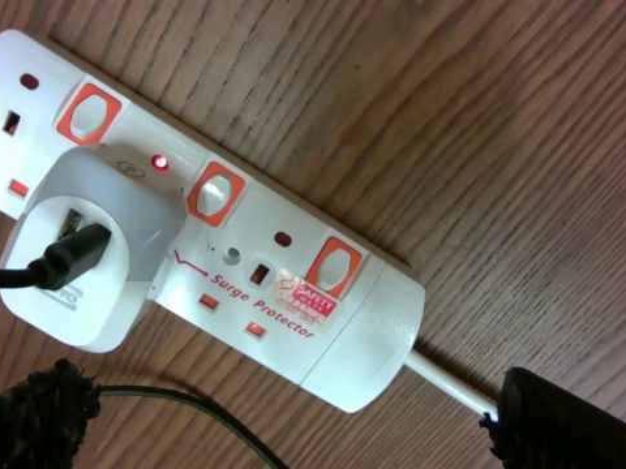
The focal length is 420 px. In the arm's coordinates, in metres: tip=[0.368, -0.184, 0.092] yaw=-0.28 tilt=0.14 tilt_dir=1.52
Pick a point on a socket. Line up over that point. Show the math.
Socket: at (313, 279)
Where the gripper would land: (303, 268)
Gap right in the image: about 0.005 m
Gap up in the image: about -0.005 m
Image right, in the arm's axes = (cos(yaw), sin(yaw)) = (cos(-0.28), sin(-0.28)) = (0.961, -0.276)
Image up, in the arm's axes = (-sin(yaw), cos(yaw)) = (0.276, 0.961)
Move = gap right * image right + gap up * image up = 0.005 * (0.961, -0.276) + (-0.005) * (0.276, 0.961) = (0.003, -0.006) m
Goal = tip + move = (0.368, -0.184) + (0.003, -0.006) = (0.371, -0.190) m
Length of the move = sqrt(0.003^2 + (-0.006)^2) = 0.007 m
Already lined up (within 0.02 m)? 0.007 < 0.02, so yes
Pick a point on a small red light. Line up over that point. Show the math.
Small red light: at (159, 163)
Where the gripper would land: (303, 268)
Gap right in the image: about -0.053 m
Gap up in the image: about 0.040 m
Image right, in the arm's axes = (cos(yaw), sin(yaw)) = (cos(-0.28), sin(-0.28)) = (0.961, -0.276)
Image up, in the arm's axes = (-sin(yaw), cos(yaw)) = (0.276, 0.961)
Move = gap right * image right + gap up * image up = -0.053 * (0.961, -0.276) + 0.040 * (0.276, 0.961) = (-0.040, 0.053) m
Goal = tip + move = (0.368, -0.184) + (-0.040, 0.053) = (0.328, -0.131) m
Length of the move = sqrt((-0.040)^2 + 0.053^2) = 0.066 m
Already lined up (within 0.02 m)? 0.066 >= 0.02, so no
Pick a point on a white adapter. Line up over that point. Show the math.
White adapter: at (91, 267)
Where the gripper would land: (303, 268)
Gap right in the image: about -0.064 m
Gap up in the image: about 0.013 m
Image right, in the arm's axes = (cos(yaw), sin(yaw)) = (cos(-0.28), sin(-0.28)) = (0.961, -0.276)
Image up, in the arm's axes = (-sin(yaw), cos(yaw)) = (0.276, 0.961)
Move = gap right * image right + gap up * image up = -0.064 * (0.961, -0.276) + 0.013 * (0.276, 0.961) = (-0.058, 0.030) m
Goal = tip + move = (0.368, -0.184) + (-0.058, 0.030) = (0.310, -0.154) m
Length of the move = sqrt((-0.058)^2 + 0.030^2) = 0.065 m
Already lined up (within 0.02 m)? 0.065 >= 0.02, so no
